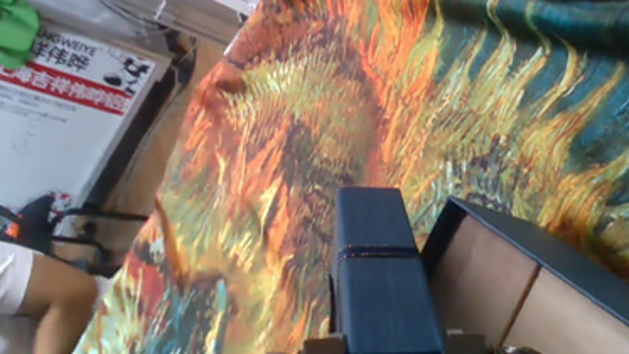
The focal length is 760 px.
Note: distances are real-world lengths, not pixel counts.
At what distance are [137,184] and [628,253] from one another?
3184 mm

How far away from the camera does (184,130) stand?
0.834 m

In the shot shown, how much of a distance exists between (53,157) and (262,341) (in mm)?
2845

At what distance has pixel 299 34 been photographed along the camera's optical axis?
2.292 feet

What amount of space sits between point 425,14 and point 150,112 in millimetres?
2884

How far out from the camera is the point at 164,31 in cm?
317.8

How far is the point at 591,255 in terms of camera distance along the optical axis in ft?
1.271

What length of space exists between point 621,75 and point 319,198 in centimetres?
27.7

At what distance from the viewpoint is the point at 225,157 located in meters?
0.762

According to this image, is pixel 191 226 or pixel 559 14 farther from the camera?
pixel 191 226

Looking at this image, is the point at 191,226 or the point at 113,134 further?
the point at 113,134

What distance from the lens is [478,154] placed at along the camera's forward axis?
0.478 metres

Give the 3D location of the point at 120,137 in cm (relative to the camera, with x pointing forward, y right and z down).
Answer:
(331.4, -80.5, -16.9)

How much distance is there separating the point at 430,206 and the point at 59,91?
9.247 ft

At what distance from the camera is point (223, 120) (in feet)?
2.563

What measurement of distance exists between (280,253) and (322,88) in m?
0.143

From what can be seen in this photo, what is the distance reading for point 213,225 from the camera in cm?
74.5

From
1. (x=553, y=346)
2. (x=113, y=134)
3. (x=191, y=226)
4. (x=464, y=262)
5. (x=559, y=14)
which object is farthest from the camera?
(x=113, y=134)

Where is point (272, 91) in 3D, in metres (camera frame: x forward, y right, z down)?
(0.718, -0.039, -0.080)

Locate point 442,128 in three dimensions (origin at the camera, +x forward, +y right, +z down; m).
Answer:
(0.512, 0.087, -0.033)

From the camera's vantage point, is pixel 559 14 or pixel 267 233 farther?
pixel 267 233

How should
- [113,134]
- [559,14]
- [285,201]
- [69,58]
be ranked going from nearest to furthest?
[559,14]
[285,201]
[69,58]
[113,134]

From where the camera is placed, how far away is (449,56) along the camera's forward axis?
524 mm
